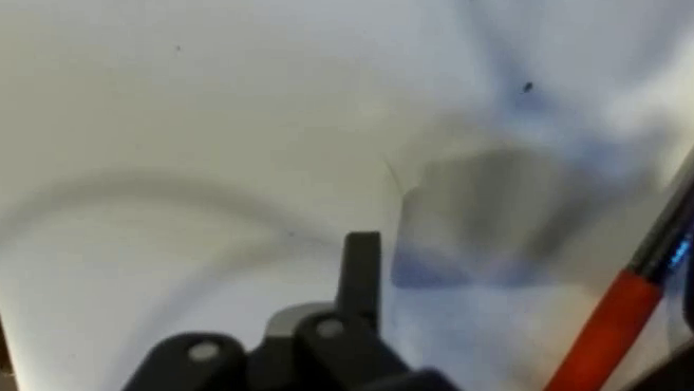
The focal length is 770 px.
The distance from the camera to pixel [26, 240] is 19.1 centimetres.
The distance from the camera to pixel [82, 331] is 19.3 centimetres.
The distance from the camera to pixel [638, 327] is 17.8 centimetres.
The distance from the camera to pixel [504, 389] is 18.8 centimetres.
